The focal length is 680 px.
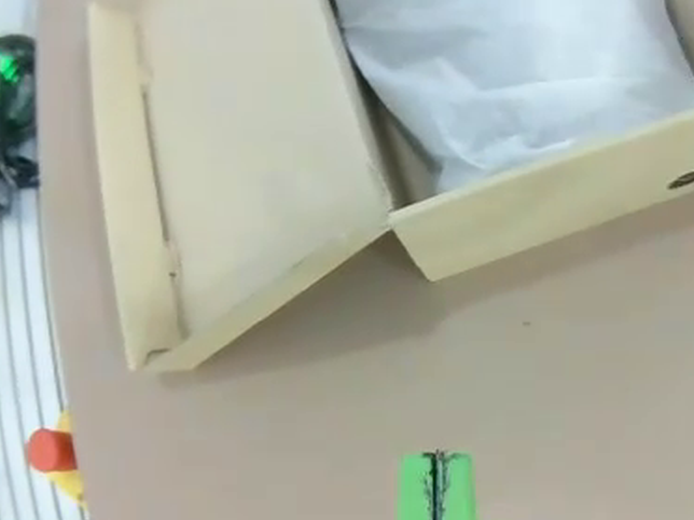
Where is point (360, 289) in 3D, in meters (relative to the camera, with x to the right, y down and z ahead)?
(0.009, 0.019, 0.431)

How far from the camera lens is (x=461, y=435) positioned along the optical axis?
1.258 ft

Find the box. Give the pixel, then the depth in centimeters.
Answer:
[592,196], 33.7 centimeters

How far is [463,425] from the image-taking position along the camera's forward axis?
1.262ft

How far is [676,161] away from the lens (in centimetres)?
31.8

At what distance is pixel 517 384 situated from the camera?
0.379m

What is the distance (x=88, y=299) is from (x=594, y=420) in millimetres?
382

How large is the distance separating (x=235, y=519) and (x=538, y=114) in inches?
12.25

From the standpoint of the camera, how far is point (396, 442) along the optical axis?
15.63 inches

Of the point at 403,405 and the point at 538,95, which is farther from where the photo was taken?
the point at 403,405

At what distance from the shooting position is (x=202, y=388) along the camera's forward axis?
45.4 centimetres

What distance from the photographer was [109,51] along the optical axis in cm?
54.8

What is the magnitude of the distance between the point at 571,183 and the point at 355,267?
0.536 ft

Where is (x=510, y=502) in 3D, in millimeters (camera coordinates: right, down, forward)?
(92, 138, 363)

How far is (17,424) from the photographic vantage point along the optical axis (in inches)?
24.08

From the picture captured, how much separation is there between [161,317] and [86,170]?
0.172m

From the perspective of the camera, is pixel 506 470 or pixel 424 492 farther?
pixel 506 470

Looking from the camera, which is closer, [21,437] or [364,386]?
[364,386]
